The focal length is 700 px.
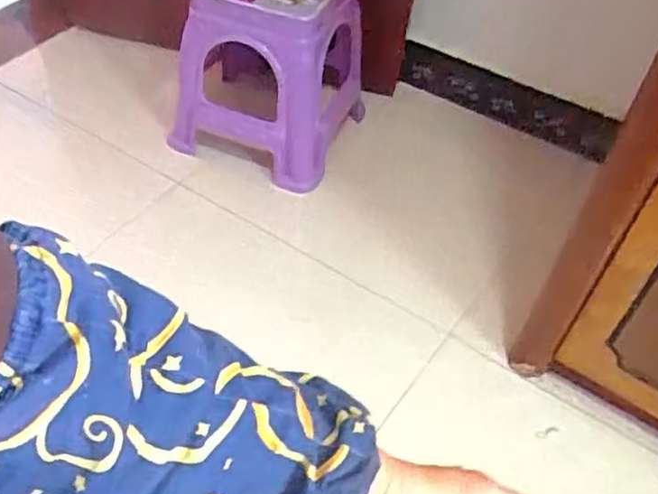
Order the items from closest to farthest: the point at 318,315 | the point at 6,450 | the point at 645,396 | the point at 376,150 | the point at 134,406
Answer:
the point at 6,450 < the point at 134,406 < the point at 645,396 < the point at 318,315 < the point at 376,150

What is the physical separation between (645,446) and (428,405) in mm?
312

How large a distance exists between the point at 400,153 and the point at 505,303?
1.256 feet

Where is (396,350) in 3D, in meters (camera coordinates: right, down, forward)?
(0.111, 0.177, 1.200)

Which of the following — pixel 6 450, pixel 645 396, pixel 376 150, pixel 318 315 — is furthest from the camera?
pixel 376 150

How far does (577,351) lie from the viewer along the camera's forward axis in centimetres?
105.4

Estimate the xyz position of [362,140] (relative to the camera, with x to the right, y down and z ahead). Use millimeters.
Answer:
(62, -211, 1435)

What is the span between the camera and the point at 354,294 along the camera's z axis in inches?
49.09

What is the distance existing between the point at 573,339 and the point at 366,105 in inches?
29.30

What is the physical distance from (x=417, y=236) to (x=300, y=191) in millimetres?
246

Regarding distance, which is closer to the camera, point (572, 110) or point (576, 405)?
point (576, 405)

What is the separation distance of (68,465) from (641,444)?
3.149ft

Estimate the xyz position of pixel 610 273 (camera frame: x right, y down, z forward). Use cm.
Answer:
(36.5, 3.6, 96.9)

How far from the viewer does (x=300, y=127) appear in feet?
4.257

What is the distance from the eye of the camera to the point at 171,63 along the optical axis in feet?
4.692

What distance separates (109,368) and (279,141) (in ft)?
3.446

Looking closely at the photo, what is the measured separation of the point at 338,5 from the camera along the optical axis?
120.3 cm

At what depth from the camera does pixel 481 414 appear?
1136 mm

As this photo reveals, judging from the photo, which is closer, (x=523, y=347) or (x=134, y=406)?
(x=134, y=406)

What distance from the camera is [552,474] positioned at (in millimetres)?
1071

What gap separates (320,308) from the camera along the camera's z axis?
1264mm

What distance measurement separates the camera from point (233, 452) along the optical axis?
33.9 centimetres

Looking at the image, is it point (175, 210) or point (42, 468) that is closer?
point (42, 468)
